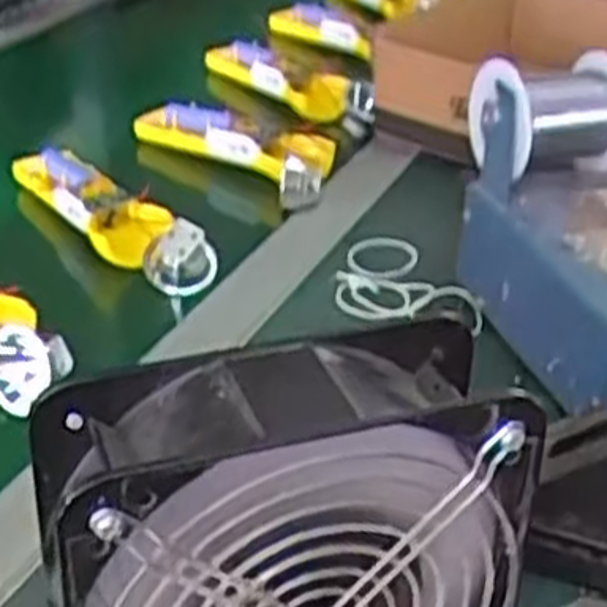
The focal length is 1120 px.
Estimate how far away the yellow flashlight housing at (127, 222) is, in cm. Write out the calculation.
Opposite edges: (11, 162), (214, 280)
True span ~ 15.6 cm
Apparent span = sqrt((214 - 11)**2 + (280 - 162)**2) = 235 px
Distance = focal length * true span / apparent span = 1120 * 15.6 / 235 = 74.3 cm
